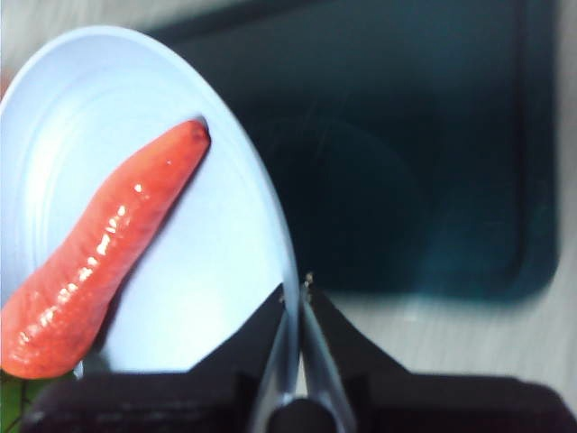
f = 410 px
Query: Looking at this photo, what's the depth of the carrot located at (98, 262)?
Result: about 0.173m
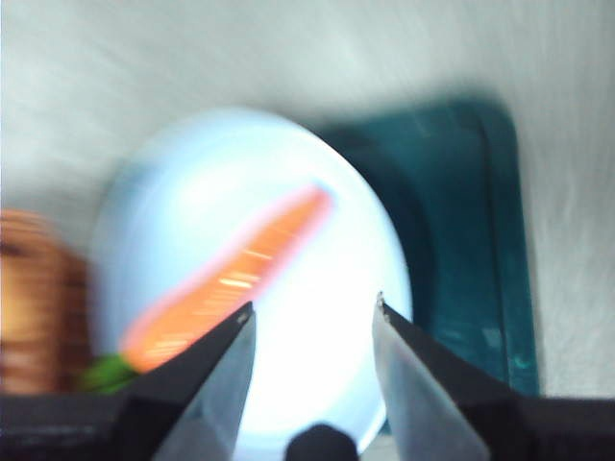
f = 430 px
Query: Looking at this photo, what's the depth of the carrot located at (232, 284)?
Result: about 0.232m
